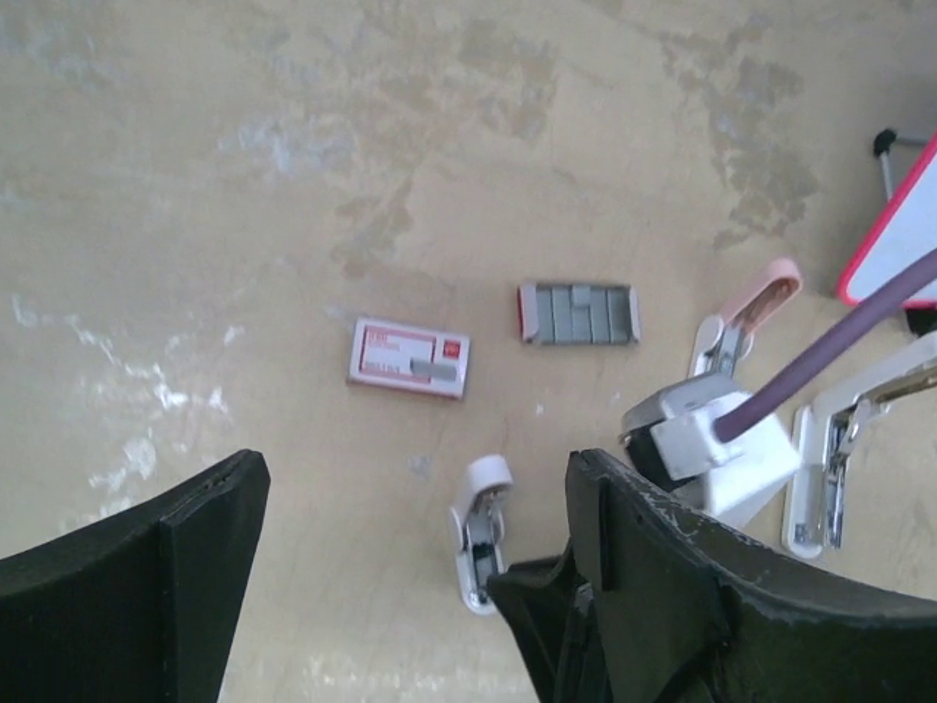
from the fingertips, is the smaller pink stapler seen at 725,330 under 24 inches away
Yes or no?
Yes

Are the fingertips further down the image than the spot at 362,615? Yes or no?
No

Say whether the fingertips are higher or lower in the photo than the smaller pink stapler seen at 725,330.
Lower

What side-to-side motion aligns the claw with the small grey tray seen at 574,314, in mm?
right: 84

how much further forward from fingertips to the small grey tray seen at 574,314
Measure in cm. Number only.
21.6

